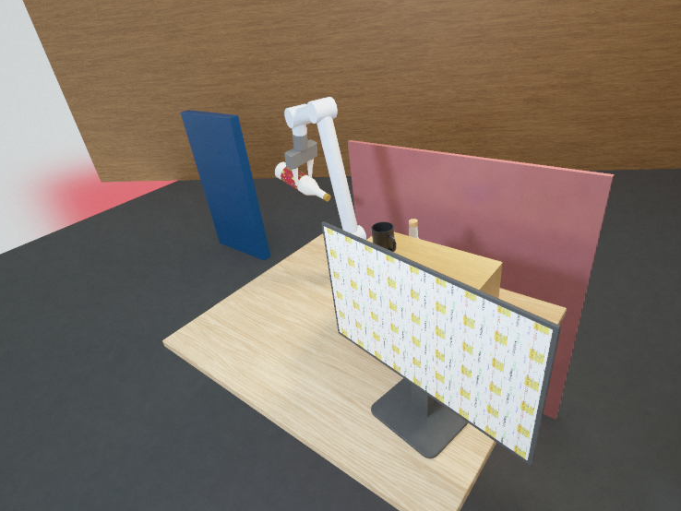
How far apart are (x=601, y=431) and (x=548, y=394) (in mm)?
282

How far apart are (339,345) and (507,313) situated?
74.7 cm

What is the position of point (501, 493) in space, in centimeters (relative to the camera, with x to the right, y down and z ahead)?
(67.7, 100.2, 179.8)

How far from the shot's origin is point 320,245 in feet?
6.504

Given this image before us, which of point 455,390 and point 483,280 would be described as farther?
point 483,280

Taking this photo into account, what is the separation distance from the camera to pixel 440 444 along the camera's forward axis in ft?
3.480

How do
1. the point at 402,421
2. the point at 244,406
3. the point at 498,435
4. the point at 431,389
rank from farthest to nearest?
1. the point at 244,406
2. the point at 402,421
3. the point at 431,389
4. the point at 498,435

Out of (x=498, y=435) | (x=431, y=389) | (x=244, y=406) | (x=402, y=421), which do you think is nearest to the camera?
(x=498, y=435)

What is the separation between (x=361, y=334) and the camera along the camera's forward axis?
3.906 ft

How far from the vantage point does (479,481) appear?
73.04 inches

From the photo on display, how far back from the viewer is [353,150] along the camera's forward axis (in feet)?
6.789

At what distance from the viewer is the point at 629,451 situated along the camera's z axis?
1.887 metres

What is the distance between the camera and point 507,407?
0.861 meters

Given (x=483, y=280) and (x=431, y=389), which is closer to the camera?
(x=431, y=389)

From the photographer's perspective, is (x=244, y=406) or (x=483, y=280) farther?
(x=244, y=406)

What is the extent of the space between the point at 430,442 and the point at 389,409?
0.463ft

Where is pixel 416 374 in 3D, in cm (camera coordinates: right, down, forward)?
(18.9, 29.3, 106.2)

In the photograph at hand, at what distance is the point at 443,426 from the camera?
1.101 metres

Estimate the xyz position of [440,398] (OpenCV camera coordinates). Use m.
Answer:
(0.240, 0.344, 1.029)

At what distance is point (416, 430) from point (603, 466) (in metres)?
1.288

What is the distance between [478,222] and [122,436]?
2096 millimetres

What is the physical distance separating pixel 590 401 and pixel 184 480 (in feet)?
6.566

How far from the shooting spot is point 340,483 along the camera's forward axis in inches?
75.50
